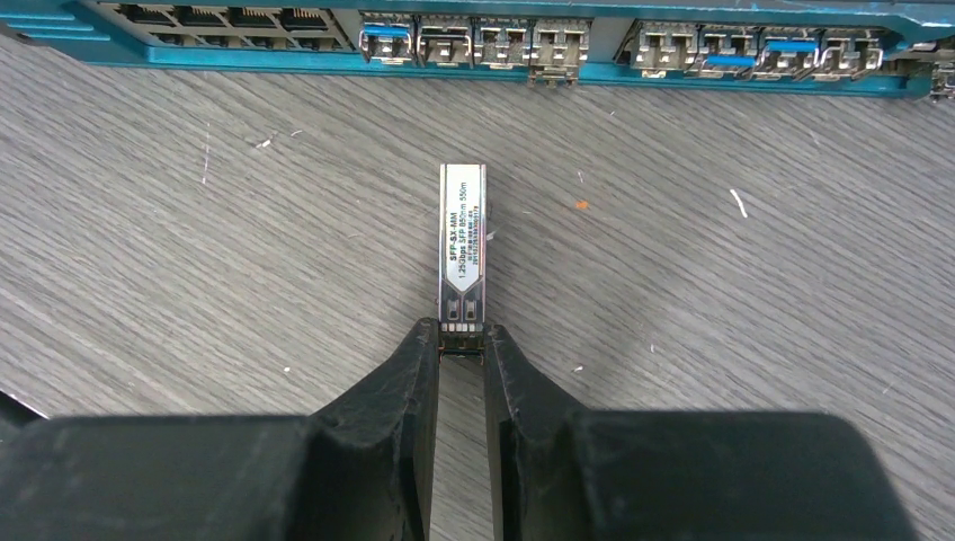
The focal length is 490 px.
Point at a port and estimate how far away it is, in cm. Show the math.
Location: (446, 42)
Endpoints: (417, 41), (472, 41)
Span in the image = 472 - 417 = 55 px
Real span ≈ 1.4 cm
Distance = focal length * real span / span in the image = 490 * 1.4 / 55 = 12.5 cm
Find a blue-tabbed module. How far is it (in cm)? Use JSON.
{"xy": [774, 45], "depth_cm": 11.3}
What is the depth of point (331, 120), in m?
0.153
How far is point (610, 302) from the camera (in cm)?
15.0
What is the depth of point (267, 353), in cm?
15.6
